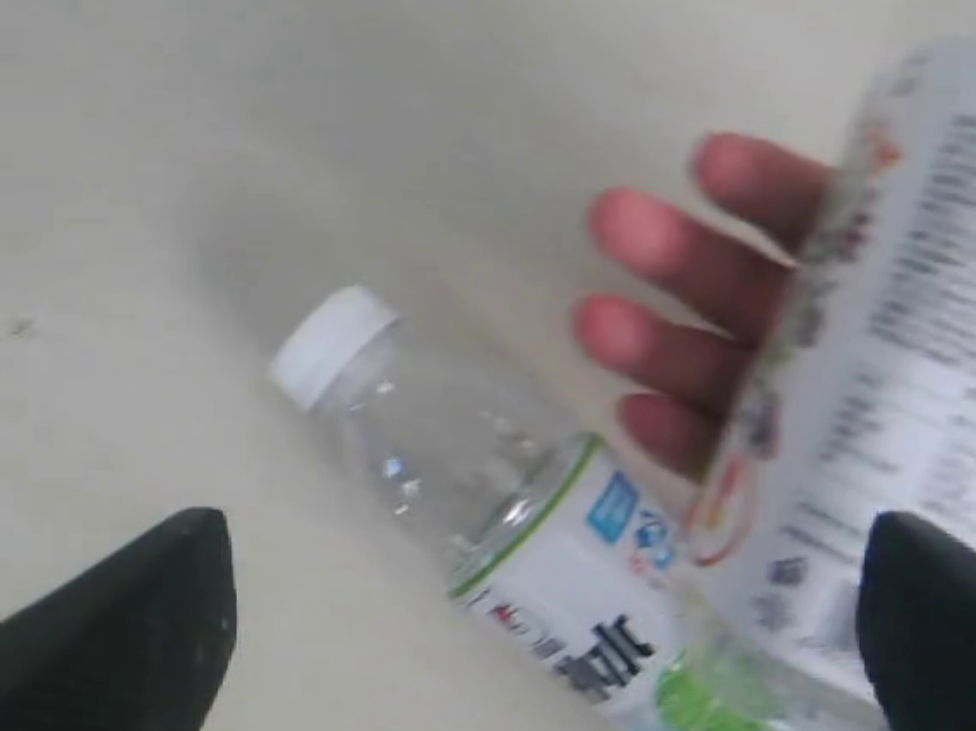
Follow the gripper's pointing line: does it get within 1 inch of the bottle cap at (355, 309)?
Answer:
no
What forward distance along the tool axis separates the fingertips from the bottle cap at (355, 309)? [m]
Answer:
About 0.14 metres.
